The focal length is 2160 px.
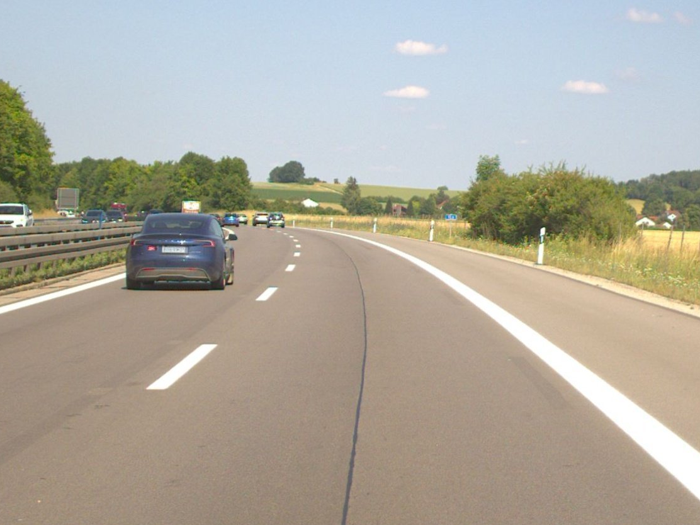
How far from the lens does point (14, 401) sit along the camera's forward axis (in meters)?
16.8

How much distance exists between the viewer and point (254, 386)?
719 inches

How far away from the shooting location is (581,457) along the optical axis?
1309 cm

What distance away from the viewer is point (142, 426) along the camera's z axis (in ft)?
48.9

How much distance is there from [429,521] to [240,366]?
32.2 ft

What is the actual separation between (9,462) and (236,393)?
4.94 meters

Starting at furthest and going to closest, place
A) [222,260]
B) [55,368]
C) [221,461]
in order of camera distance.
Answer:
1. [222,260]
2. [55,368]
3. [221,461]

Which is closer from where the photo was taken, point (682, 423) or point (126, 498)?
point (126, 498)

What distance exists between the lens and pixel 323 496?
37.1ft

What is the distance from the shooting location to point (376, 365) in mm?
20389

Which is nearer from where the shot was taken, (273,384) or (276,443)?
(276,443)

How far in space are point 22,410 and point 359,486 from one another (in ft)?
16.3

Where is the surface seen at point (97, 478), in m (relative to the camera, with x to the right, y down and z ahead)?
(-1.40, 1.19, 12.05)

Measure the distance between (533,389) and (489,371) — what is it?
2.09 metres

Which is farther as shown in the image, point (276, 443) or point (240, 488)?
point (276, 443)

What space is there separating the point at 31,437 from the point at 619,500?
4.57m

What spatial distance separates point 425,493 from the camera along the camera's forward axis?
37.5ft

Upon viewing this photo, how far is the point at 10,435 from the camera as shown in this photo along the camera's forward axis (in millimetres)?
14350

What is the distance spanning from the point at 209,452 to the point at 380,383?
529cm

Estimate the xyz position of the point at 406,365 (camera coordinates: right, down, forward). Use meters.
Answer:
(0.54, 0.96, 20.37)

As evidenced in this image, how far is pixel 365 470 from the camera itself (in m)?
12.4

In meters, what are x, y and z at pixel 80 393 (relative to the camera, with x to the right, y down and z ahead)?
(-2.17, 1.05, 17.51)

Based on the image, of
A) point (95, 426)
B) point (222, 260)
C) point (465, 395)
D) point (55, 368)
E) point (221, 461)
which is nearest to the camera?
point (221, 461)
